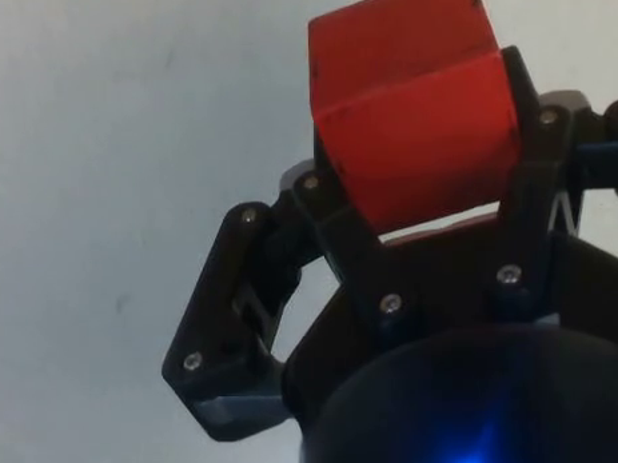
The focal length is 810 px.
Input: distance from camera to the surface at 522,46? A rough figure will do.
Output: 41 centimetres.
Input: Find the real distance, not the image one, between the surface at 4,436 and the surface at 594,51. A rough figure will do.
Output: 47 centimetres.
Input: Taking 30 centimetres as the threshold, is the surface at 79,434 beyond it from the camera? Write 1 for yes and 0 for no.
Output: 1
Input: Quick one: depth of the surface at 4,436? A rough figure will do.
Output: 60 centimetres.
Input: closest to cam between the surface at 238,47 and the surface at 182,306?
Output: The surface at 238,47.
